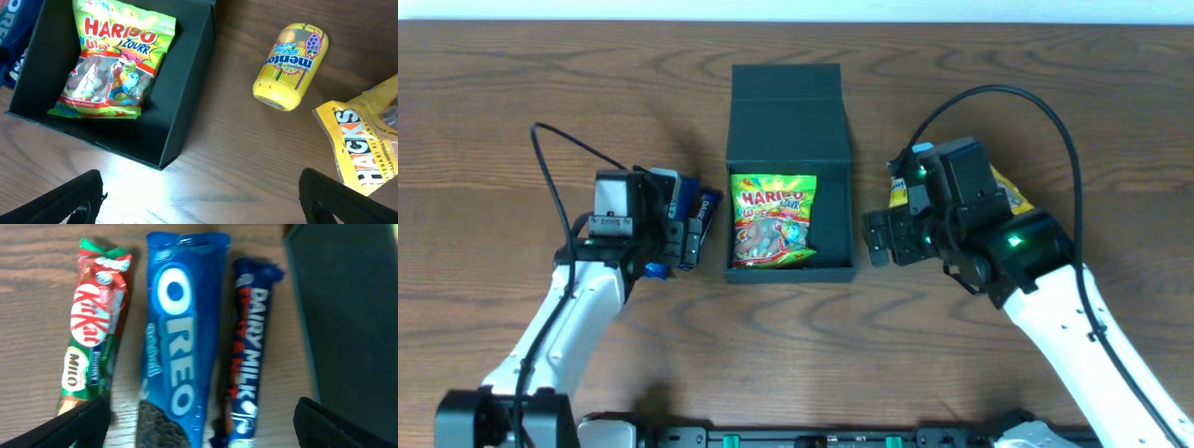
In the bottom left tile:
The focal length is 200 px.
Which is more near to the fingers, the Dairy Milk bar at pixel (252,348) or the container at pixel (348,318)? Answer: The Dairy Milk bar is the closer one.
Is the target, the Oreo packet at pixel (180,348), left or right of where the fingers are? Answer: Confirmed: left.
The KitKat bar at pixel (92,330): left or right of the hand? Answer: Should be left.
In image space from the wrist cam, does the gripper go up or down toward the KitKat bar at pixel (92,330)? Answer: That's a move up.
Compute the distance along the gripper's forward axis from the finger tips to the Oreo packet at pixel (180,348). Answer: Looks like 1.3 inches.
